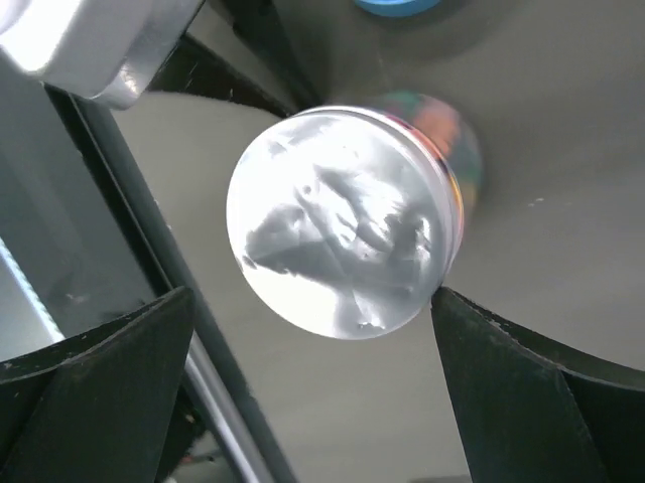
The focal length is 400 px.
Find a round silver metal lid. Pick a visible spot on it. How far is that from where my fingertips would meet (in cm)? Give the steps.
Where the fingertips would meet: at (312, 298), depth ≈ 14.9 cm
Round silver metal lid: at (339, 220), depth ≈ 13.1 cm
Forward = object depth − fingertip depth = 13.1 − 14.9 = -1.8 cm
Right of the fingertips ≈ 0.9 cm
Down from the fingertips ≈ -2.8 cm
Distance = √(forward² + right² + down²) = √((-1.8)² + 0.9² + (-2.8)²) = 3.4 cm
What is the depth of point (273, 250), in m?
0.142
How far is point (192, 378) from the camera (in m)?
0.337
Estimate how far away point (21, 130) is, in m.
0.292
